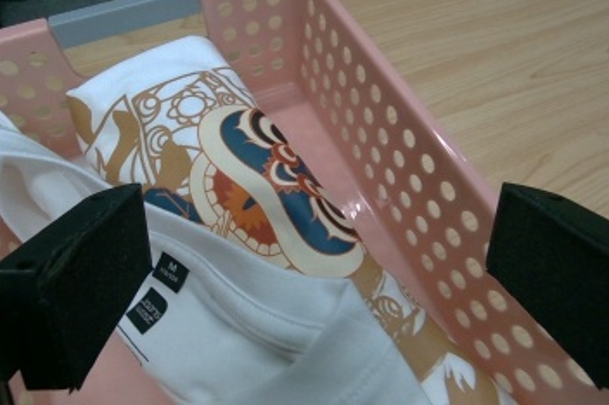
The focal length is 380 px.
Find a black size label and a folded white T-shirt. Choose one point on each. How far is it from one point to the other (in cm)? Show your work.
Black size label: pixel (158, 293), depth ≈ 17.4 cm
Folded white T-shirt: pixel (208, 175), depth ≈ 16.8 cm
Gap in the image plane ≈ 6.0 cm
Depth gap = 17.4 - 16.8 = 0.6 cm
Distance = √(gap in the image plane² + depth gap²) = √(6.0² + 0.6²) = 6.0 cm
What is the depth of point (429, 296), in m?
0.197
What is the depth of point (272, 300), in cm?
13.9
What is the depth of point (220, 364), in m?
0.144
